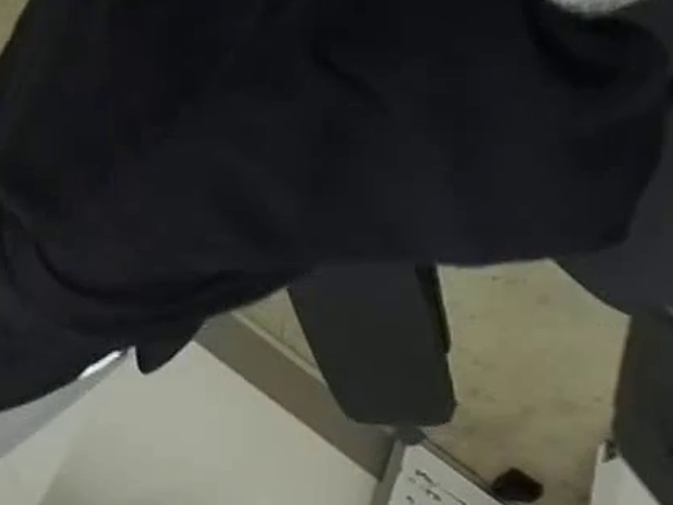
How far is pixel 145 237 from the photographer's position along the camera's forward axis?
28.2cm

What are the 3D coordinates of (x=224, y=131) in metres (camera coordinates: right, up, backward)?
(-0.025, 0.027, -0.263)

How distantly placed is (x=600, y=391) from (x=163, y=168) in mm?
1572

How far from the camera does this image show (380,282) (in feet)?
2.78

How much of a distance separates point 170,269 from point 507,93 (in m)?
0.09

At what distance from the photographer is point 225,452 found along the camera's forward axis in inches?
63.64

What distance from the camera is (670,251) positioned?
1030mm

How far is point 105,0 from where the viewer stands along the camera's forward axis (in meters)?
0.32

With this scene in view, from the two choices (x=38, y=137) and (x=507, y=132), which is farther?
(x=38, y=137)

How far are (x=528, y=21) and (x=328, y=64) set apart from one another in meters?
0.04

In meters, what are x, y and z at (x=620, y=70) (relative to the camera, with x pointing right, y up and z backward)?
(0.054, 0.036, -0.254)

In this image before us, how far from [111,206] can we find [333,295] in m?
0.59

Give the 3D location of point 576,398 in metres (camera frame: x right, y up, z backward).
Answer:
(0.320, -0.201, -1.793)

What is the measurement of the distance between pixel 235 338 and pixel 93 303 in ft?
4.72

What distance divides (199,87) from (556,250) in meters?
0.09

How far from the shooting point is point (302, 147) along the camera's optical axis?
261mm

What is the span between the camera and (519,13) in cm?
24.1

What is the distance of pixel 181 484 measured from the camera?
1.55 m

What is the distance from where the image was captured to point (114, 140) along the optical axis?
10.99 inches
